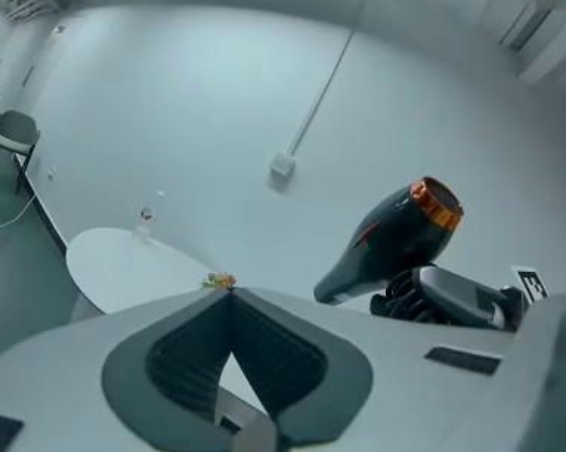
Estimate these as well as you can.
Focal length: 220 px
The scene depth at the spot at pixel (240, 52) is 39.3 inches.
The range from the camera to the spot at pixel (358, 120) is 36.3 inches.
Compared with the spot at pixel (260, 299), the spot at pixel (223, 21) is farther from the lens by 35.9 inches.
The spot at pixel (358, 18) sits 35.3 inches from the camera.
From the camera, the spot at pixel (149, 130) is more distant than the spot at pixel (371, 48) by 7.6 inches.
